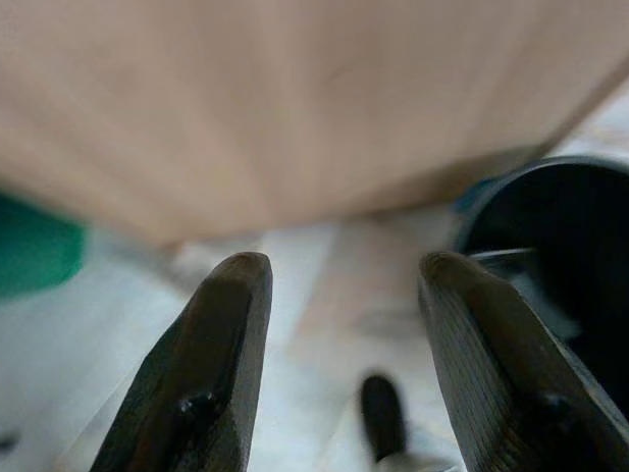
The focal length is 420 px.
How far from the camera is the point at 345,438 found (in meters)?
0.652

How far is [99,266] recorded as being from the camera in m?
0.804

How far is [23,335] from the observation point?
805 mm

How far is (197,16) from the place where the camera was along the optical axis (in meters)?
0.221

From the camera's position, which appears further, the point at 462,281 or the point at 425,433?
the point at 425,433

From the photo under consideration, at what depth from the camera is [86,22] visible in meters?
0.213

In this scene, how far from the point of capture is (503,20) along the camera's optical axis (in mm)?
263

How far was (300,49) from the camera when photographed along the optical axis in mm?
260

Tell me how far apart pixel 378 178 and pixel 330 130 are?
0.158 meters

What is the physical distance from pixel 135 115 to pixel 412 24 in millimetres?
201

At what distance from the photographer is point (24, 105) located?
0.888 feet

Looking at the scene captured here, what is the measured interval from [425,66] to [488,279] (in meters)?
0.262

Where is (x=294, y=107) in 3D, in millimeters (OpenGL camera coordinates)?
(-16, 101, -323)

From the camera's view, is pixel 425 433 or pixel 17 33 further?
pixel 425 433

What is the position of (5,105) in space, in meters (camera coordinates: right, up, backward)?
(-0.201, 0.085, -0.268)

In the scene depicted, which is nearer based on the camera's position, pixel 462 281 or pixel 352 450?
pixel 462 281

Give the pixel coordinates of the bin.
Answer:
[557, 247]

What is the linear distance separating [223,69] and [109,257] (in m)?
0.652
